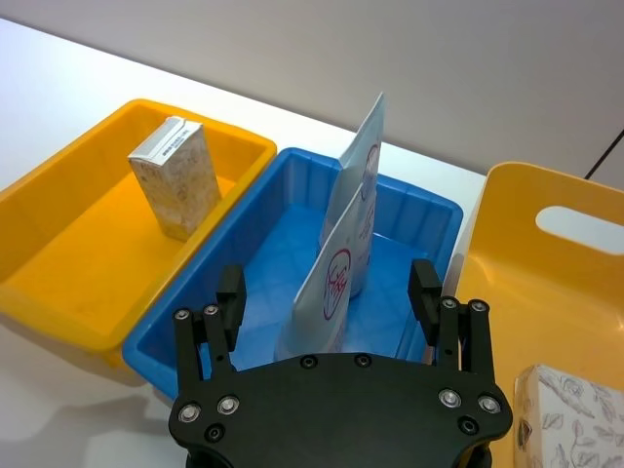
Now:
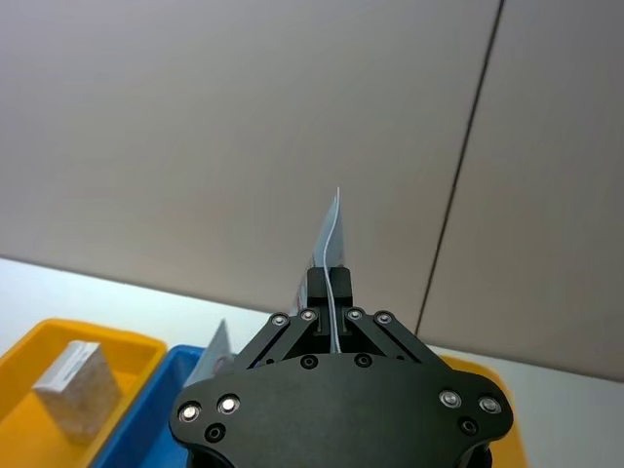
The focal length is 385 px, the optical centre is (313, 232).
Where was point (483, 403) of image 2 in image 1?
on the gripper
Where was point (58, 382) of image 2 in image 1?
[156, 155]
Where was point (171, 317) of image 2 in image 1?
[270, 129]
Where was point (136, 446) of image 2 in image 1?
[240, 249]
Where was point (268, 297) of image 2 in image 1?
[390, 120]
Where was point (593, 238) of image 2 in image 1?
out of view
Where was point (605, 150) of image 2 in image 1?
out of view
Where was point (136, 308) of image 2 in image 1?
[231, 115]
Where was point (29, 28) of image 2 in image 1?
out of view
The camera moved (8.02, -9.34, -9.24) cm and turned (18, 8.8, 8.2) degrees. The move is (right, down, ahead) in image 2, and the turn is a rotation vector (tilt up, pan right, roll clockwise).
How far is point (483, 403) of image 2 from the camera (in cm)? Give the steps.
Match in image 1: it moves with the camera, so can't triangulate
Depth by eye ≈ 10.6 cm
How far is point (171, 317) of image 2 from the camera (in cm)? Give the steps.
Match in image 1: (270, 129)
Lens distortion: small
With the camera's turn undone = (270, 129) rotated by (-18, -8.8, -8.2) degrees = (205, 262)
Parallax in y = 262 − 317 = -55 px
Pixels from centre = 262 − 232 = 30 px
Depth = (focal length × move down − pixels from centre × move ahead) / parallax = (385 × (-9.34) − 30 × (-9.24)) / (-55) = (-3595.9 − (-277.2)) / (-55) = -3318.7 / (-55) = 60.3 cm
